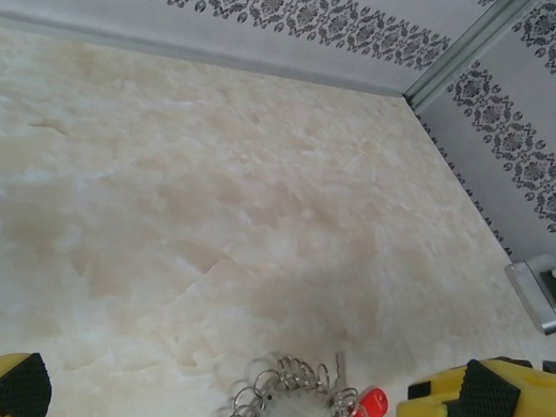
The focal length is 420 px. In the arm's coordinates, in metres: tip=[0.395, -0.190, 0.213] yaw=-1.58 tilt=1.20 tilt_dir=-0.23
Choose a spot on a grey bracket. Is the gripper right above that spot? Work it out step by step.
Grey bracket: pixel (547, 291)
Going straight down, the gripper lands: below the picture
Gap right in the picture ≈ 0.181 m
Gap up in the picture ≈ 0.079 m
Picture right, in the arm's axes = (cos(yaw), sin(yaw)) = (cos(-1.58), sin(-1.58)) = (-0.009, -1.000)
Picture up, in the arm's axes = (-sin(yaw), cos(yaw)) = (1.000, -0.009)
Move = gap right · picture right + gap up · picture up = 0.181 · (-0.009, -1.000) + 0.079 · (1.000, -0.009) = (0.077, -0.182) m
New position = tip + move = (0.395, -0.190) + (0.077, -0.182) = (0.472, -0.372) m
Distance to move = √(0.077² + (-0.182)²) = 0.198 m
Lined up (within 0.02 m)? 0.198 ≥ 0.02, so no
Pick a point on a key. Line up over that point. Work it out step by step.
Key: pixel (341, 369)
Going straight down, the gripper lands: below the picture
Gap right in the picture ≈ 0.197 m
Gap up in the picture ≈ 0.099 m
Picture right, in the arm's axes = (cos(yaw), sin(yaw)) = (cos(-1.58), sin(-1.58)) = (-0.009, -1.000)
Picture up, in the arm's axes = (-sin(yaw), cos(yaw)) = (1.000, -0.009)
Move = gap right · picture right + gap up · picture up = 0.197 · (-0.009, -1.000) + 0.099 · (1.000, -0.009) = (0.097, -0.198) m
New position = tip + move = (0.395, -0.190) + (0.097, -0.198) = (0.492, -0.388) m
Distance to move = √(0.097² + (-0.198)²) = 0.220 m
Already lined up (within 0.02 m)? 0.220 ≥ 0.02, so no
